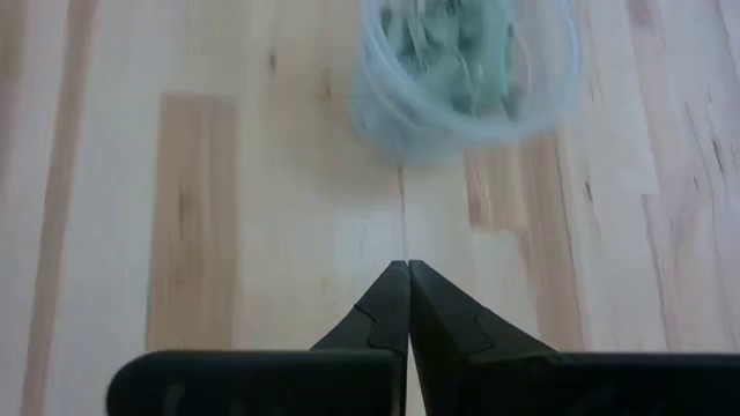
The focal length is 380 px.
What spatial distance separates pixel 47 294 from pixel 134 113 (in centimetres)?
9.2

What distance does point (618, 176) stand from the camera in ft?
0.933

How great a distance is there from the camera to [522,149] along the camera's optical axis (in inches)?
10.27

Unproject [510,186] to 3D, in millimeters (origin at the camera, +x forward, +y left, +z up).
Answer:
(252, -93, 16)

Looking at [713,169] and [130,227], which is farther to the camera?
[713,169]

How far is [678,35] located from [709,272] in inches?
8.41

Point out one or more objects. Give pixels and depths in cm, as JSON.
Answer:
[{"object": "cup", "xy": [470, 75], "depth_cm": 15.5}]

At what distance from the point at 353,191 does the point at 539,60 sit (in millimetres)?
180

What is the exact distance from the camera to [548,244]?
0.253 metres

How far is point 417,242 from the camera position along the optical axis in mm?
224

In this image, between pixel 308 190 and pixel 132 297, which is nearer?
pixel 132 297

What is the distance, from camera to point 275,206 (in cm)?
20.2

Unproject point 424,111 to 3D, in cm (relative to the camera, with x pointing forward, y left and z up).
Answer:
(14.7, -2.1, 3.9)

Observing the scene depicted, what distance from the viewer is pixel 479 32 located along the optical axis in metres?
0.161

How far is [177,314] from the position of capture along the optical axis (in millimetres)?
179

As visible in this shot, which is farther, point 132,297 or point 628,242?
point 628,242

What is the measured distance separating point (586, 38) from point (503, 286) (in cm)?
21.8

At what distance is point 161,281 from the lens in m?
0.179
